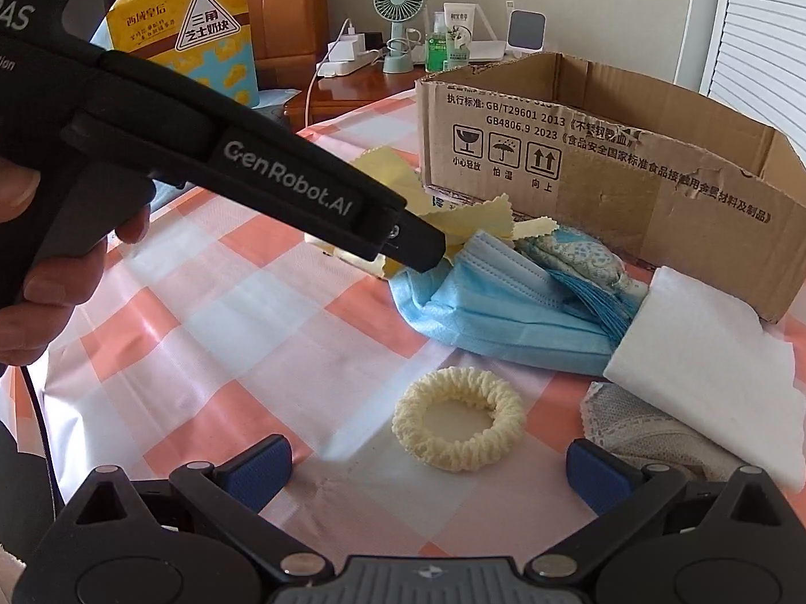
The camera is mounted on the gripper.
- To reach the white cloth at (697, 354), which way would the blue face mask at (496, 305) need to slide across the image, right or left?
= right
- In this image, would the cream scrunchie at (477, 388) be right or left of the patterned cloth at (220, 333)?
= right
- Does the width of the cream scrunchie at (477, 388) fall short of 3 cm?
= No
